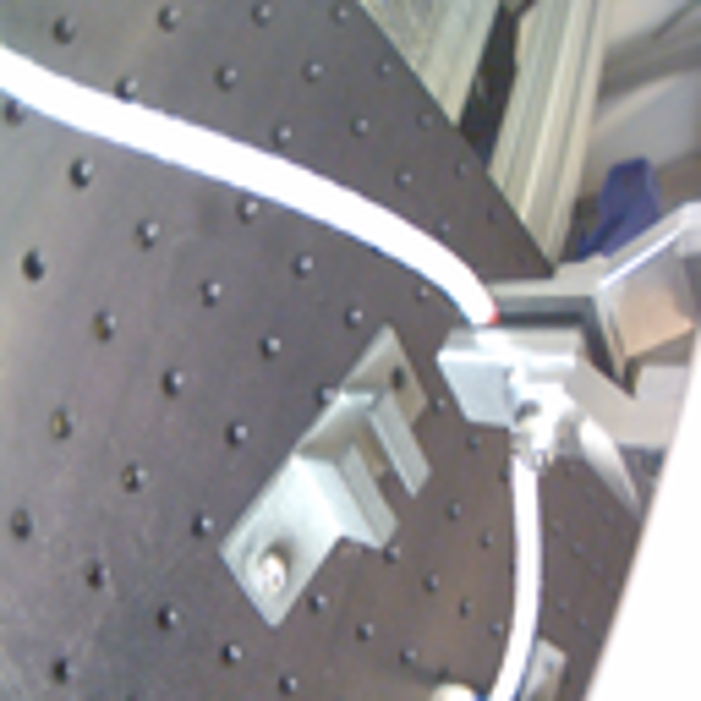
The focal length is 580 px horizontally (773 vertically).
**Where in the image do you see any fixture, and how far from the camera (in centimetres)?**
(353,473), 17.2 centimeters

